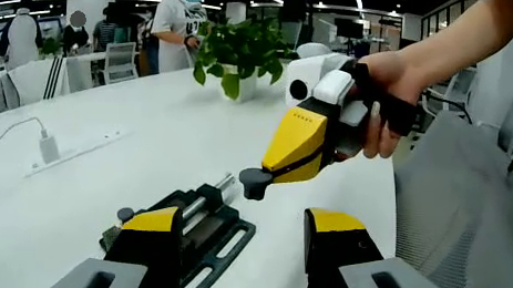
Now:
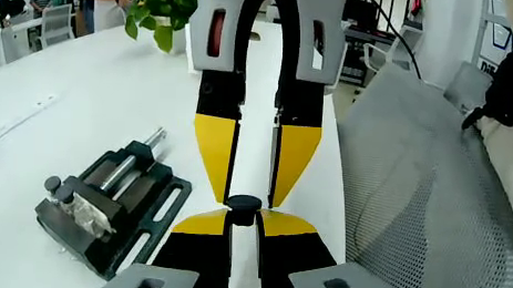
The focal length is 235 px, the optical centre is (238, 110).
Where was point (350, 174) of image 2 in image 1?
[403, 222]
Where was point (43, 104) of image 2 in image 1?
[111, 137]
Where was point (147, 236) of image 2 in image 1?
[209, 270]
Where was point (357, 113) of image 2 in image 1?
[414, 159]
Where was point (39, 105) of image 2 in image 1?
[107, 138]
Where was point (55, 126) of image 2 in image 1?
[124, 161]
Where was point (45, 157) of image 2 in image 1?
[112, 187]
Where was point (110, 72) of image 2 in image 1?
[178, 115]
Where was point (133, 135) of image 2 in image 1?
[204, 179]
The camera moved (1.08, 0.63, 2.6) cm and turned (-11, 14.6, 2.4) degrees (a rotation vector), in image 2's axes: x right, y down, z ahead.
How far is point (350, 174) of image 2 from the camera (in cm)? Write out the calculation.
Match in image 1: (403, 222)
Lens distortion: too large to triangulate
Estimated depth: about 31.1 cm
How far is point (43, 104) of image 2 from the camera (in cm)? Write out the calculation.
Match in image 1: (111, 137)
Lens distortion: too large to triangulate
Estimated depth: about 38.3 cm
